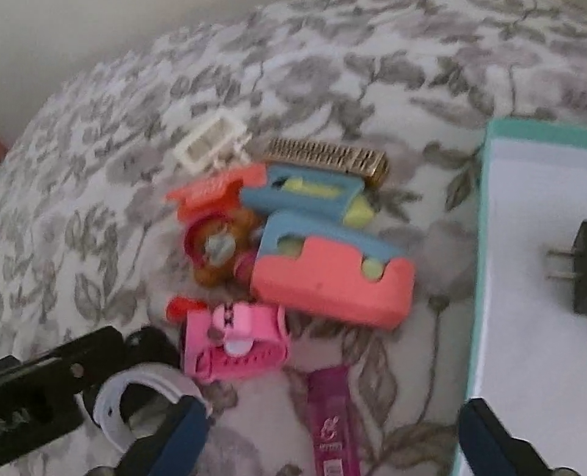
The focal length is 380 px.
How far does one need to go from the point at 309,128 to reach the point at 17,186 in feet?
1.67

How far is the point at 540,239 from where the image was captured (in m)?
0.16

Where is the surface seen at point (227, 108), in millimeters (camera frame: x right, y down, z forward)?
(-58, -113, 309)

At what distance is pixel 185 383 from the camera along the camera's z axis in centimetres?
16.6

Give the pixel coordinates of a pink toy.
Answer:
[234, 344]

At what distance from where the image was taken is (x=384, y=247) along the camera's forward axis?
167mm

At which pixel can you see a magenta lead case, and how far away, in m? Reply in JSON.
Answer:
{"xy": [338, 456], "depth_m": 0.138}

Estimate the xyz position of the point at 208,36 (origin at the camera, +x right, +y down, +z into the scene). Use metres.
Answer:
(-0.117, -0.272, 0.443)

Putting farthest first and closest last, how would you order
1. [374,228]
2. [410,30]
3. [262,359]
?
[410,30]
[374,228]
[262,359]

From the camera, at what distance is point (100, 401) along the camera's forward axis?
16.0 centimetres

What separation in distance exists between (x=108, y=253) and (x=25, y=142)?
21.57 inches

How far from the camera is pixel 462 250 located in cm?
17.5

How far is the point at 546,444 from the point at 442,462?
0.05 meters

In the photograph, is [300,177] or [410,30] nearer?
[300,177]

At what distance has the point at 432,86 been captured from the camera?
9.55 inches

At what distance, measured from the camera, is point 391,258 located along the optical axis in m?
0.17

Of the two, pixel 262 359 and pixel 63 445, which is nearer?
pixel 262 359

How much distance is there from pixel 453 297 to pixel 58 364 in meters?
0.17

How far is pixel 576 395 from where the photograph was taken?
116 millimetres
